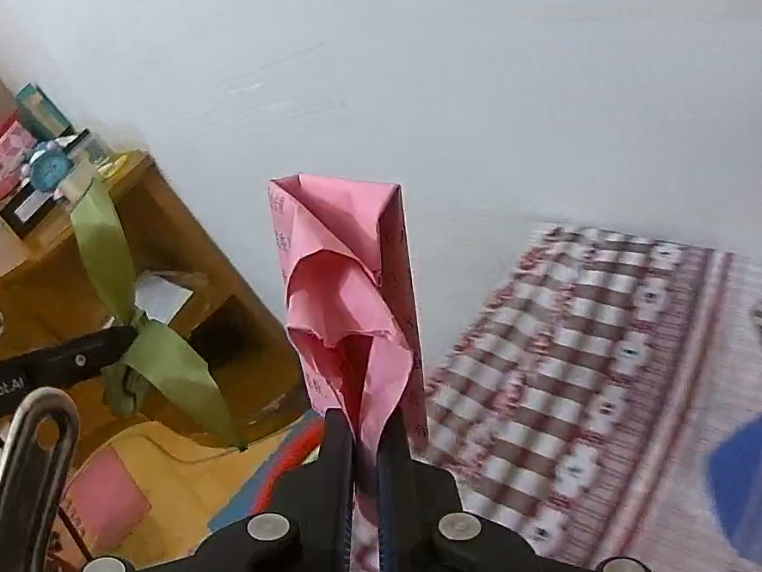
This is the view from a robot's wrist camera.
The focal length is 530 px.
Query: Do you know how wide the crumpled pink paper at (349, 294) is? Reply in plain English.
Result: The physical width of the crumpled pink paper at (349, 294) comes out to 1.1 in.
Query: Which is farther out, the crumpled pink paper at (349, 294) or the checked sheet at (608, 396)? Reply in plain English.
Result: Comparing the crumpled pink paper at (349, 294) with the checked sheet at (608, 396), the object at greater depth is the checked sheet.
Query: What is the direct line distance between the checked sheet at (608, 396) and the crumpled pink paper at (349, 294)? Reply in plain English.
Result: The checked sheet at (608, 396) and the crumpled pink paper at (349, 294) are 8.5 in apart.
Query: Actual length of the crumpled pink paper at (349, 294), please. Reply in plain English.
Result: Measured along its longest side, the crumpled pink paper at (349, 294) is about 2.3 in.
